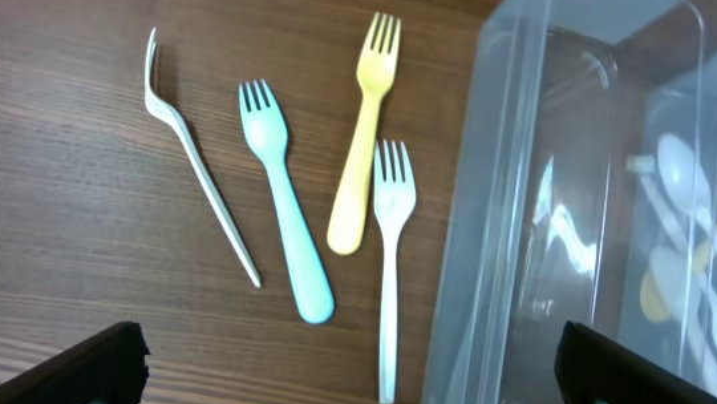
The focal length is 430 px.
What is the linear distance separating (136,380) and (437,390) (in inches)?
8.60

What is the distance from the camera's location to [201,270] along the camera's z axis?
0.848ft

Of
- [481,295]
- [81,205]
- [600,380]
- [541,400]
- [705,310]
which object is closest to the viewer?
[600,380]

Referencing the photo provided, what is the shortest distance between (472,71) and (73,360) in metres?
0.29

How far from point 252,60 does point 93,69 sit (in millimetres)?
97

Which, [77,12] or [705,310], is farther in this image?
[705,310]

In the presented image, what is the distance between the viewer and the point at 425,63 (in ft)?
0.98

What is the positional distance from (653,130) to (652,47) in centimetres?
6.1

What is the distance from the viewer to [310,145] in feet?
0.91

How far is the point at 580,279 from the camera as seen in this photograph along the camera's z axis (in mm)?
300

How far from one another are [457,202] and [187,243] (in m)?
0.17

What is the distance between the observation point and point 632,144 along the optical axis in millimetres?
319

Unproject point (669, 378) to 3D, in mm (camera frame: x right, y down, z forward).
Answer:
(49, 28, 69)

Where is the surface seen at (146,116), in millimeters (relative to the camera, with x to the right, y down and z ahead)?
(-131, -53, 262)

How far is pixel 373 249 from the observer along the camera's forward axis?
10.95 inches

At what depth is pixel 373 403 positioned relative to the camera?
0.27m

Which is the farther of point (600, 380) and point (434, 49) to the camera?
point (434, 49)

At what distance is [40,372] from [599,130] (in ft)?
1.13

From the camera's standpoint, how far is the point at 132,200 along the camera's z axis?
25.6cm

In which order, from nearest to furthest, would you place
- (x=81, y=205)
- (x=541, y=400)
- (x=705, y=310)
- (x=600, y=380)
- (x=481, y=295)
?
(x=600, y=380) < (x=481, y=295) < (x=81, y=205) < (x=541, y=400) < (x=705, y=310)

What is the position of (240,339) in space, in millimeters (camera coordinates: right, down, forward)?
(-70, 82, 259)

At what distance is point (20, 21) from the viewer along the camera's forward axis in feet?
0.84

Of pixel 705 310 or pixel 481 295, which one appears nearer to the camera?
pixel 481 295
